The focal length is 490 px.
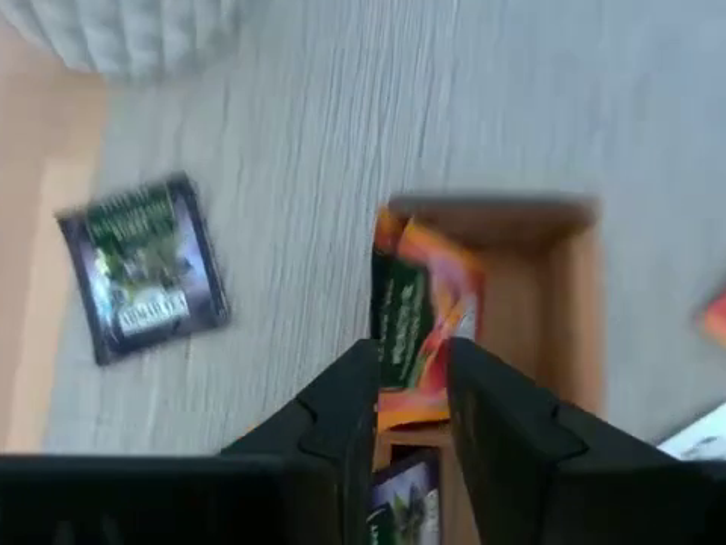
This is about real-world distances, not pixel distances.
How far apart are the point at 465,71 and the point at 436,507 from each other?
195 mm

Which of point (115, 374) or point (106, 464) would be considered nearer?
point (106, 464)

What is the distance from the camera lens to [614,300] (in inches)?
8.37

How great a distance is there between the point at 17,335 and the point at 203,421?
4.06 inches

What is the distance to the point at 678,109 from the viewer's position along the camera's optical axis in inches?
8.84

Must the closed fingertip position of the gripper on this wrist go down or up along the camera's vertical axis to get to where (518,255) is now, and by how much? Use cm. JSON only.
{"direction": "up", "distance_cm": 2.8}

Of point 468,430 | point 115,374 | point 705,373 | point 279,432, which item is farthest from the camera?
point 115,374

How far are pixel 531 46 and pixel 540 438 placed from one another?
22.5cm

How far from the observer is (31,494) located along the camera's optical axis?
0.111 ft

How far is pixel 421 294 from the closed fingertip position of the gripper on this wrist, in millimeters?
45

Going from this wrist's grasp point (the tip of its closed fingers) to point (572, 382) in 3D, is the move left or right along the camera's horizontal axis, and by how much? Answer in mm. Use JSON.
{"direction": "right", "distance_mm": 60}

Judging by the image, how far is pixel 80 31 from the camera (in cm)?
21.0

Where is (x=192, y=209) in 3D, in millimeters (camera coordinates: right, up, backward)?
(-81, 30, -235)

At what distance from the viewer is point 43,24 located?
0.204 metres

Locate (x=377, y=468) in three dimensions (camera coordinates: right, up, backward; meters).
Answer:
(0.005, -0.066, -0.164)

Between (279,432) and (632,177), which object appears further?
(632,177)

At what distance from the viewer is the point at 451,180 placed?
0.229m

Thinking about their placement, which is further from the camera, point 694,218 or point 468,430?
point 694,218

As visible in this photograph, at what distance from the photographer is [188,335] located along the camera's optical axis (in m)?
0.225

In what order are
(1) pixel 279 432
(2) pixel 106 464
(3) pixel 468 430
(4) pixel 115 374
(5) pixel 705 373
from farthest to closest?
(4) pixel 115 374
(5) pixel 705 373
(3) pixel 468 430
(1) pixel 279 432
(2) pixel 106 464

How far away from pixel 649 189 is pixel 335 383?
0.663 feet

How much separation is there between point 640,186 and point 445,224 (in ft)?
0.334

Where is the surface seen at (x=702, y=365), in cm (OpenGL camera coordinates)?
(14.5, -4.0, -20.5)

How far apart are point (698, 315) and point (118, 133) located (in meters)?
0.287

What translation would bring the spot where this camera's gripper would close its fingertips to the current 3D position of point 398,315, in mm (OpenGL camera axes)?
(-1, 7, -38)

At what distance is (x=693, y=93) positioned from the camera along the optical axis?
8.87 inches

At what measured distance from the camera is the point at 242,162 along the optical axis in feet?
0.788
